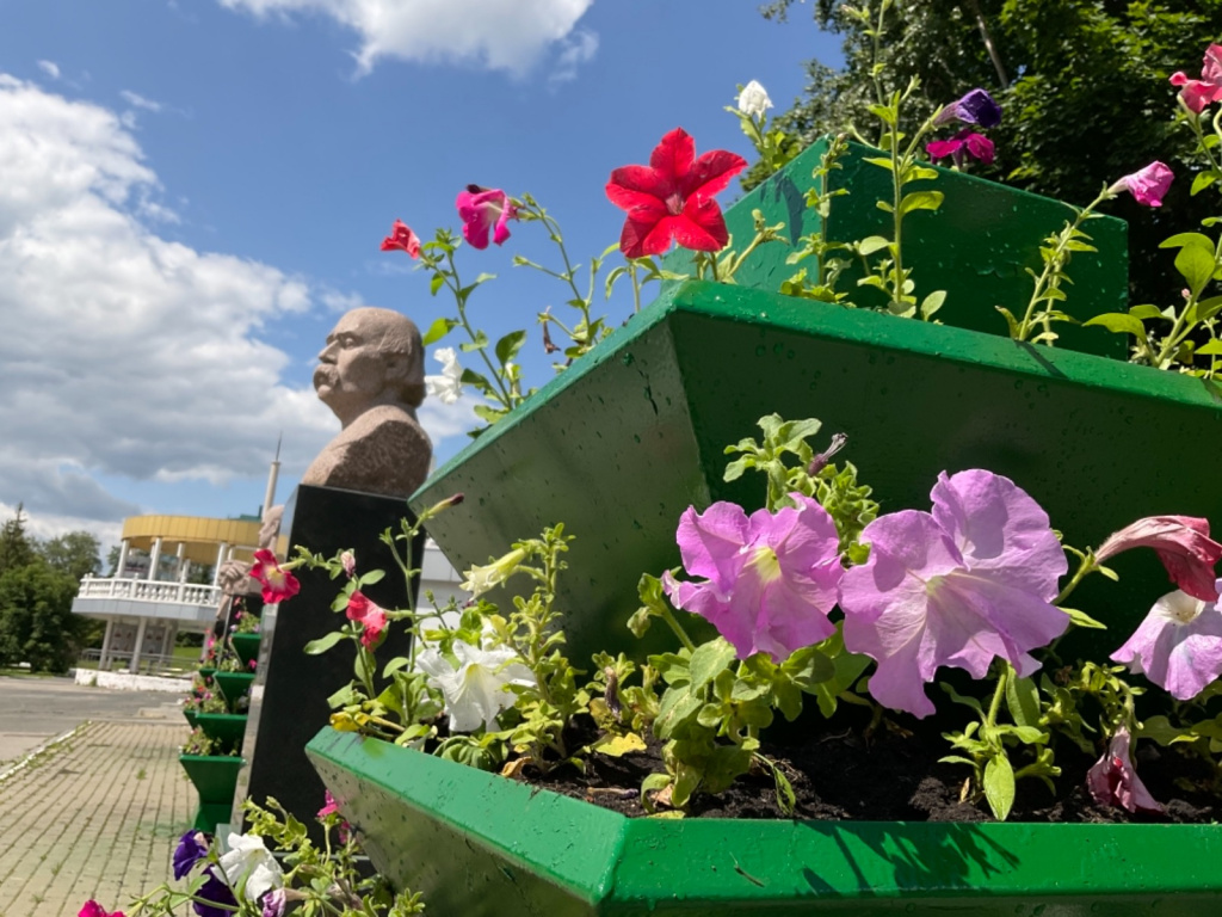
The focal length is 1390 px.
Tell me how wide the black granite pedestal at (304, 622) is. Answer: About 0.50 meters across.
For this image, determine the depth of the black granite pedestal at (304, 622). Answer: 4.93 meters or so.
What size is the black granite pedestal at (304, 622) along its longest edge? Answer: I'd say 1.24 meters.
